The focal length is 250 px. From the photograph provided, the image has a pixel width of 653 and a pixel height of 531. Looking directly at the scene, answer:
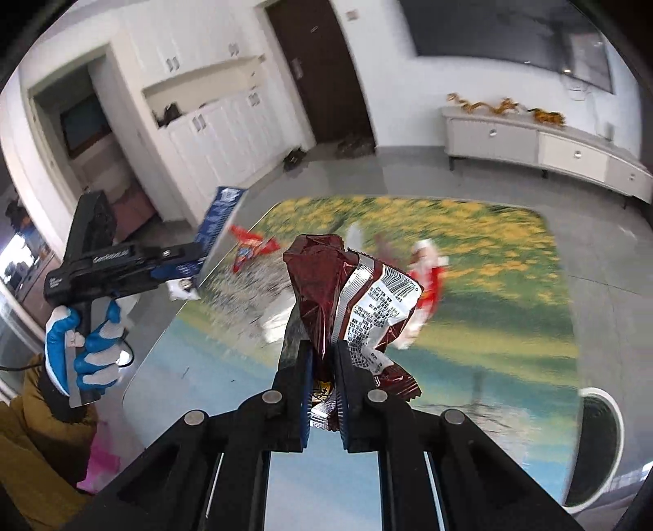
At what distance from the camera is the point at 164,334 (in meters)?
0.380

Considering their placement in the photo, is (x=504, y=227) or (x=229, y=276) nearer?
(x=504, y=227)

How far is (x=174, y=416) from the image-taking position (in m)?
0.261

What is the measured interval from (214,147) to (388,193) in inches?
59.18

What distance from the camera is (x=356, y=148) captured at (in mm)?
1935

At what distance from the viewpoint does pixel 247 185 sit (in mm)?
2206

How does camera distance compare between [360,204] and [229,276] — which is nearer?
[229,276]

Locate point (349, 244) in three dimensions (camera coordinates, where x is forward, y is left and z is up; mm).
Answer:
(345, -37, 56)

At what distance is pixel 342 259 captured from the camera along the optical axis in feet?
0.428

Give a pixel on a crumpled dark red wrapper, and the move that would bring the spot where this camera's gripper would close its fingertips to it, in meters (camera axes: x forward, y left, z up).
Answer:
(343, 302), offset (-0.008, -0.009, 0.028)

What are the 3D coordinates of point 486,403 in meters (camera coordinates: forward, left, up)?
(0.177, -0.152, -0.110)

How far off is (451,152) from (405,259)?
1.462 metres

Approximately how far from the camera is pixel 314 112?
2375mm

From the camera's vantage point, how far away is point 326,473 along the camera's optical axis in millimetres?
181

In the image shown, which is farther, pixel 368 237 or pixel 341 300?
pixel 368 237

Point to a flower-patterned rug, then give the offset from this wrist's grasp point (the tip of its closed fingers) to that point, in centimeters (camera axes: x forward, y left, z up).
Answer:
[490,286], offset (13.1, -20.6, 3.4)

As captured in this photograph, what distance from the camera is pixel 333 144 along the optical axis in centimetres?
245.1

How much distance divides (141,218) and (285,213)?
128.19 inches

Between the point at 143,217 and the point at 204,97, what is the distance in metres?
1.861
